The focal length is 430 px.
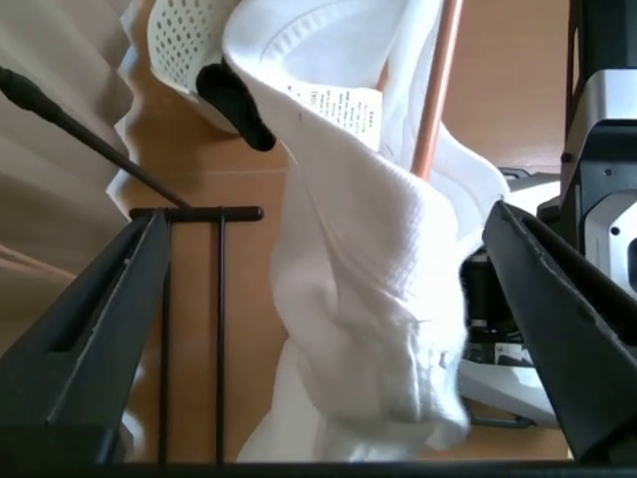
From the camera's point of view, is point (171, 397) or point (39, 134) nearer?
point (39, 134)

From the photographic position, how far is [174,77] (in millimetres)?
1068

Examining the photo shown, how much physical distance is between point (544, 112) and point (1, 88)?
1.326 meters

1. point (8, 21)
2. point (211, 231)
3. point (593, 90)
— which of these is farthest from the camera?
point (211, 231)

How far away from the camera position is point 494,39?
4.323ft

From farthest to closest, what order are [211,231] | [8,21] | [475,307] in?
1. [211,231]
2. [475,307]
3. [8,21]

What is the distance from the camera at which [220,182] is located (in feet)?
4.162

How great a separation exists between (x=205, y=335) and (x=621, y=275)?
3.400 feet

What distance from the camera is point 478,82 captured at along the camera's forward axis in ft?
4.266

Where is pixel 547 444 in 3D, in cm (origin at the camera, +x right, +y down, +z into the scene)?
(59.7, 53.6, 113.5)

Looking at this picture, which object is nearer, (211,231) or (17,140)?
(17,140)

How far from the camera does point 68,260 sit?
0.980 meters

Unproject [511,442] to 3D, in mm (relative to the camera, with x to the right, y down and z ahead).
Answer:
(506, 536, 1139)

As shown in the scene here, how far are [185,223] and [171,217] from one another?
0.139 feet

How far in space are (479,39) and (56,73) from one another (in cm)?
116.9

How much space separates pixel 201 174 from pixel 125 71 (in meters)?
0.403

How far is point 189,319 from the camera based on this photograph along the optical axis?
1.211 meters

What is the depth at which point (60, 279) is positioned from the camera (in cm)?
89.0

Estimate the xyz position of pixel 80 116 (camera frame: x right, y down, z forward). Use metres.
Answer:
(-0.583, -0.301, 1.011)

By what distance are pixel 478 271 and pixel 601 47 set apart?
65.8 cm

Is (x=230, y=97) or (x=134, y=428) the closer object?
(x=230, y=97)

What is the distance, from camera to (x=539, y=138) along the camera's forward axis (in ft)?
4.169

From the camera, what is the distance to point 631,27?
0.416 m
